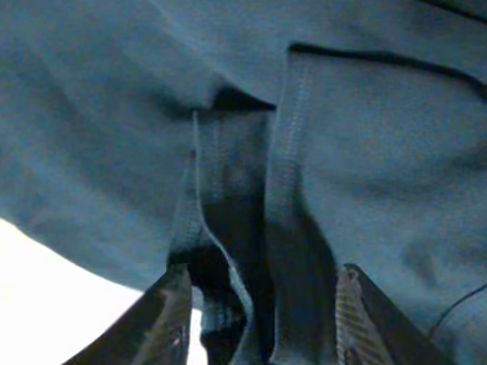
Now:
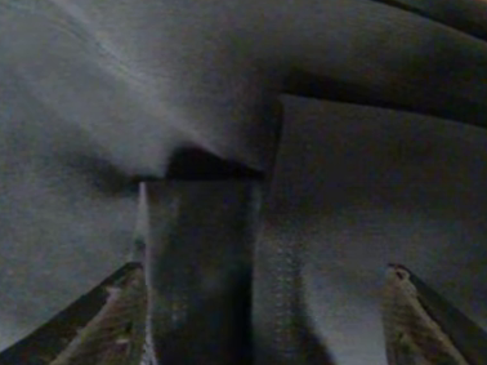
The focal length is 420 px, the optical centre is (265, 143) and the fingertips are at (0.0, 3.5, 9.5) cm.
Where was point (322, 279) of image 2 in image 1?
[315, 177]
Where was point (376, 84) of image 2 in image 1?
[359, 43]
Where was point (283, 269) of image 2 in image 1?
[288, 170]
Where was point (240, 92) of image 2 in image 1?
[258, 49]
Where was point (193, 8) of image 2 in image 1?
out of view
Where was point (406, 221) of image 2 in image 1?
[371, 140]
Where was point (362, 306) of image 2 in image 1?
[341, 196]
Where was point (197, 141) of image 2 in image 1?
[231, 83]
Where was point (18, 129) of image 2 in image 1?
[114, 77]
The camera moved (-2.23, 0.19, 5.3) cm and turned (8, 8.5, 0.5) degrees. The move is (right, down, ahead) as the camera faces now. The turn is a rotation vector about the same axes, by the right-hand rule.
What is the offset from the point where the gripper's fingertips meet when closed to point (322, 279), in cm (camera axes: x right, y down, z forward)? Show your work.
Same point in image 1: (315, 177)
Lens distortion: small
Corrected for the turn = (315, 177) rotated by (-8, -8.5, -0.5) degrees = (253, 237)
Disparity in x = 253 − 322 = -69 px
Pixels from centre = 253 − 265 = -12 px
Depth = (focal length × move right − pixels from centre × move ahead) / disparity = (420 × (-2.23) − (-12) × 5.3) / (-69) = (-936.6 − (-63.6)) / (-69) = -873 / (-69) = 12.7 cm
Right of the camera = (x − centre x) × depth / focal length = (322 − 265) × 12.7 / 420 = 1.7 cm
Down from the camera = (y − centre y) × depth / focal length = (279 − 143) × 12.7 / 420 = 4.1 cm
Offset = (right, down, depth) − fingertips = (1.7, 4.1, 12.7) − (0.0, 3.5, 9.5) = (1.7, 0.6, 3.2) cm
If I closed now, would that point be between the fingertips? no
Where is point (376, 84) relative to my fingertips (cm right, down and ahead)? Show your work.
Same point in image 1: (359, 43)
Lens distortion: small
Corrected for the turn = (359, 43) rotated by (-8, -8.5, -0.5) degrees = (293, 104)
Disparity in x = 293 − 376 = -83 px
Pixels from centre = 293 − 265 = 28 px
Depth = (focal length × move right − pixels from centre × move ahead) / disparity = (420 × (-2.23) − 28 × 5.3) / (-83) = (-936.6 − 148.4) / (-83) = -1085 / (-83) = 13.1 cm
Right of the camera = (x − centre x) × depth / focal length = (376 − 265) × 13.1 / 420 = 3.5 cm
Down from the camera = (y − centre y) × depth / focal length = (84 − 143) × 13.1 / 420 = -1.8 cm
Offset = (right, down, depth) − fingertips = (3.5, -1.8, 13.1) − (0.0, 3.5, 9.5) = (3.5, -5.3, 3.6) cm
If I closed now, would that point be between the fingertips? no
